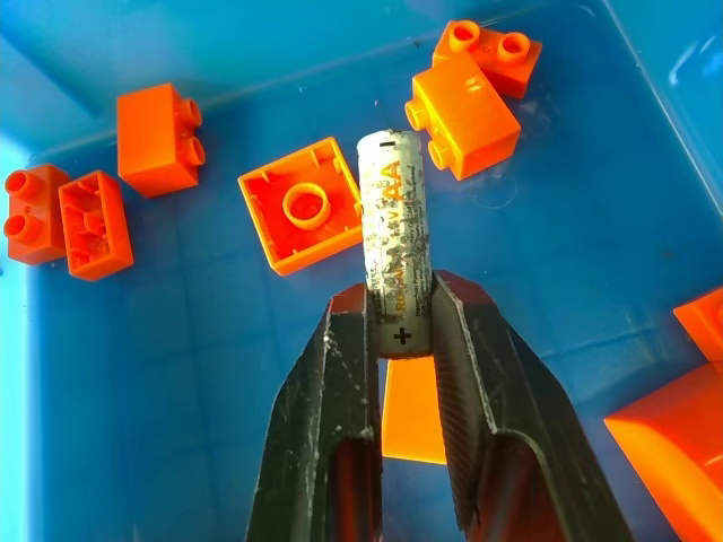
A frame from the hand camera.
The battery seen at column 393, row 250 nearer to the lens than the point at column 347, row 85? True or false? True
